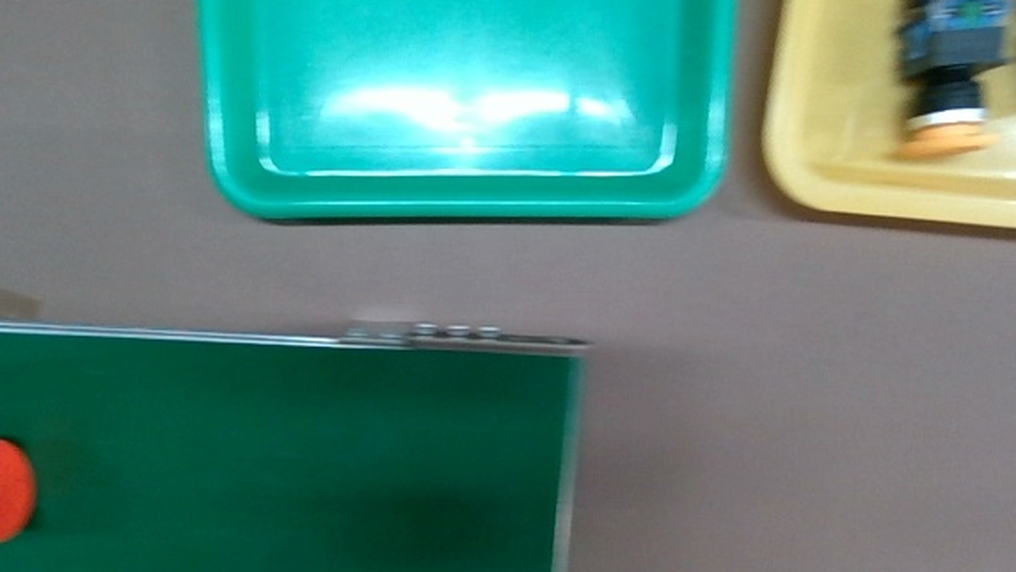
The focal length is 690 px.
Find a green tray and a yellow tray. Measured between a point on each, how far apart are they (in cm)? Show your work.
Green tray: pixel (420, 79), depth: about 34.8 cm
Yellow tray: pixel (839, 96), depth: about 34.7 cm
Gap in the image plane: about 21.4 cm
Depth gap = 34.8 - 34.7 = 0.1 cm
Total distance = sqrt(gap in the image plane^2 + depth gap^2) = sqrt(21.4^2 + 0.1^2) = 21.4 cm
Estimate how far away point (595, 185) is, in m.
0.349
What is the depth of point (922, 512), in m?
0.392
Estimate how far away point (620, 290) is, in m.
0.369
